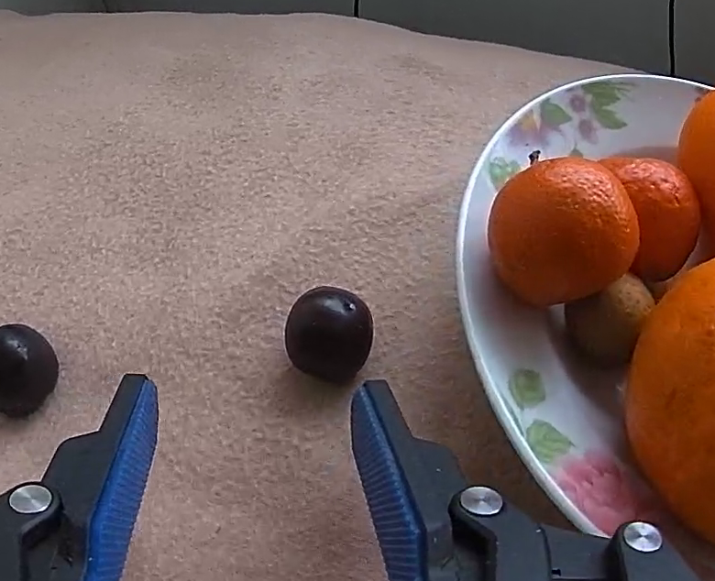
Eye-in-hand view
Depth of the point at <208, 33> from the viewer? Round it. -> Approximately 0.27 m
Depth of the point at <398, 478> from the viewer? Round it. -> Approximately 0.09 m
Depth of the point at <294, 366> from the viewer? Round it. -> Approximately 0.16 m
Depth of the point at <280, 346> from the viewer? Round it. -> Approximately 0.16 m
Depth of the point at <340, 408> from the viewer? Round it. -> Approximately 0.15 m
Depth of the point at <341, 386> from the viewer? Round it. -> Approximately 0.15 m
